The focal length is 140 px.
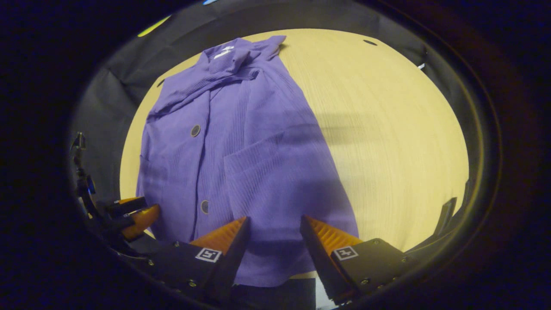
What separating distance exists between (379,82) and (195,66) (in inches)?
19.26

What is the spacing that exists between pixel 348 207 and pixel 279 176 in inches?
3.33

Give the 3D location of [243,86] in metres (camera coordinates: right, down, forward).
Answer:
(-0.053, -0.133, 0.192)

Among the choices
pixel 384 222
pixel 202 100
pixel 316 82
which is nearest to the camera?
pixel 384 222

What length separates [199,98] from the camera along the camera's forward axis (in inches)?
8.26

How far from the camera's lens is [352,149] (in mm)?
143

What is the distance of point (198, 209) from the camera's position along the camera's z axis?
0.514 feet

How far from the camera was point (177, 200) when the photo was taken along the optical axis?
167 mm

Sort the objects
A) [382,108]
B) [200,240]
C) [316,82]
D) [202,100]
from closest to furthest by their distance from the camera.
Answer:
[200,240] < [382,108] < [316,82] < [202,100]

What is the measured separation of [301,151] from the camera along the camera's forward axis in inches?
5.85

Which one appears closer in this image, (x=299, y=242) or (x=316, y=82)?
(x=299, y=242)

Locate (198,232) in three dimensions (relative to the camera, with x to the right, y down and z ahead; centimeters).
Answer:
(-11.2, 12.1, 14.8)

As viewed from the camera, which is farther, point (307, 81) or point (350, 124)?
point (307, 81)

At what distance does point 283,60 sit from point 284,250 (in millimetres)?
352

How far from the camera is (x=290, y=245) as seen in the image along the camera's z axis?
0.400 feet

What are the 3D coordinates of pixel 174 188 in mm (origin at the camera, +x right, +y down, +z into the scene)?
(-167, 55, 175)

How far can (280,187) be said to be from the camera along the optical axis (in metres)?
0.142

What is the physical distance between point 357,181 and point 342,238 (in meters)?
0.076

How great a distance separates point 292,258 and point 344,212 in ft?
0.276

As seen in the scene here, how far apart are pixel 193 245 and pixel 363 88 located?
29.6 centimetres

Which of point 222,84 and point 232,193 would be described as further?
point 222,84

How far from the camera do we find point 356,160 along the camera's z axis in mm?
139

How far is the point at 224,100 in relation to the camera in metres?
0.199
